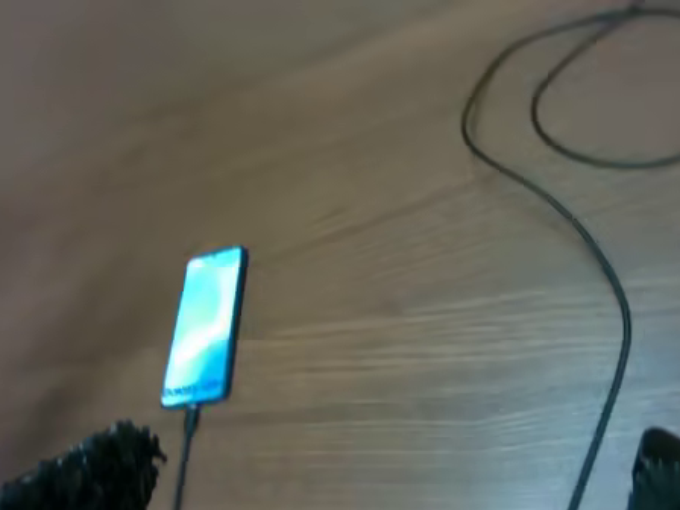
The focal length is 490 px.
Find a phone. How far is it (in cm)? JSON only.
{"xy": [211, 298], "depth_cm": 48.8}
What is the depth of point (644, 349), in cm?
31.8
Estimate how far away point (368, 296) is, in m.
0.425
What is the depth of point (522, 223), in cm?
39.6
